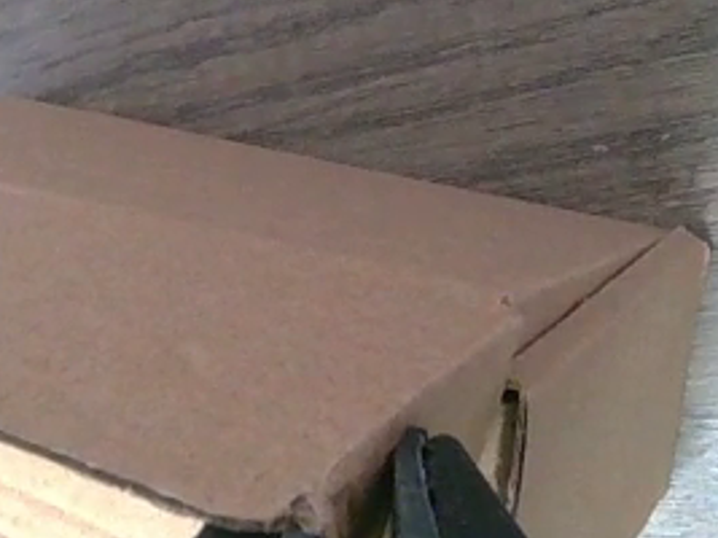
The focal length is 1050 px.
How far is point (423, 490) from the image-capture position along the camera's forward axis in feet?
0.276

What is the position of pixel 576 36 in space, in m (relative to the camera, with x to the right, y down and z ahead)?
(0.042, -0.044, 0.197)

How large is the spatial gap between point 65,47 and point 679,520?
17.8cm

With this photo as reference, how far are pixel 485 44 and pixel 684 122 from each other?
4.2cm

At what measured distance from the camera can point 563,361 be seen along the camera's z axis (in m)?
0.131

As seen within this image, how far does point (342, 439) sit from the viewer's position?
93 millimetres

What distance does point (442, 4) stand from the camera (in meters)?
0.208

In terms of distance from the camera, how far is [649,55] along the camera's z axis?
19.1 cm

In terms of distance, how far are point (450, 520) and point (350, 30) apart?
6.21 inches

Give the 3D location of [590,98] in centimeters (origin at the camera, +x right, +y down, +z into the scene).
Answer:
(4.4, -3.3, 19.8)

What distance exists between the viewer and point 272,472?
0.085 metres

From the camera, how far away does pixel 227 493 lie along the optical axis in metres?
0.083

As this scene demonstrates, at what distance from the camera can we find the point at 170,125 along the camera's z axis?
0.248 meters

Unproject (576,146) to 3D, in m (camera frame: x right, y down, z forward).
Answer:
(0.042, -0.024, 0.201)

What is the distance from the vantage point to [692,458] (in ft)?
0.669
